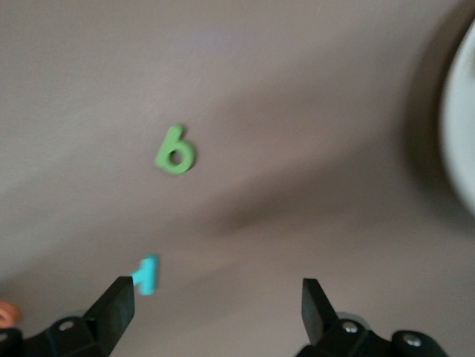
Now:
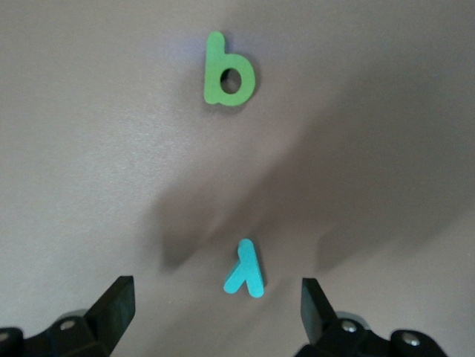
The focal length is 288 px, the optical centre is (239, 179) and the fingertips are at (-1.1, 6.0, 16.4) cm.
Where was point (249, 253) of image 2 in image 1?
[151, 263]
